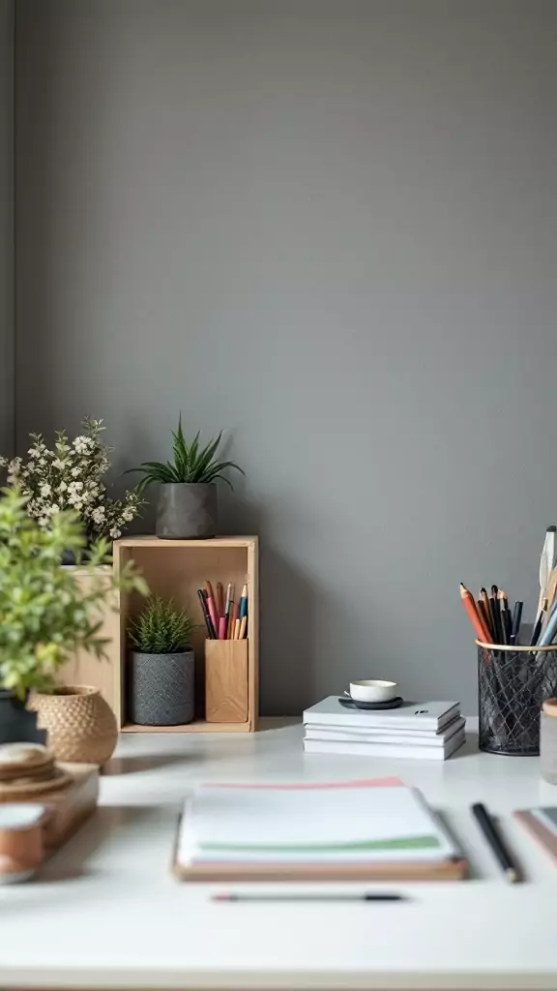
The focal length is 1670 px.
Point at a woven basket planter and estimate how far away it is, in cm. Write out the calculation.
Pixel: (76, 724)
Edges: (34, 692), (111, 754)
Apparent span = √((111 - 34)² + (754 - 692)²) = 99 px
Real span ≈ 9.1 cm
Depth = focal length · real span / apparent span = 1670 · 9.1 / 99 = 153.5 cm
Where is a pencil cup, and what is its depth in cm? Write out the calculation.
Pixel: (226, 681)
Edges: (226, 641), (226, 721)
Apparent span = 721 - 641 = 80 px
Real span ≈ 9.2 cm
Depth = focal length · real span / apparent span = 1670 · 9.2 / 80 = 192.0 cm
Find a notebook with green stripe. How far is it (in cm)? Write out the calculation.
Pixel: (313, 832)
Edges: (178, 830), (450, 836)
Apparent span = √((450 - 178)² + (836 - 830)²) = 272 px
Real span ≈ 21.6 cm
Depth = focal length · real span / apparent span = 1670 · 21.6 / 272 = 132.6 cm
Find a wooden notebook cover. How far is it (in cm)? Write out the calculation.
Pixel: (322, 869)
Edges: (170, 869), (465, 872)
Apparent span = √((465 - 170)² + (872 - 869)²) = 295 px
Real span ≈ 22.5 cm
Depth = focal length · real span / apparent span = 1670 · 22.5 / 295 = 127.4 cm
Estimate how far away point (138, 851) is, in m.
1.352
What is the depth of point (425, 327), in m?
1.972
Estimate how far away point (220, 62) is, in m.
1.981
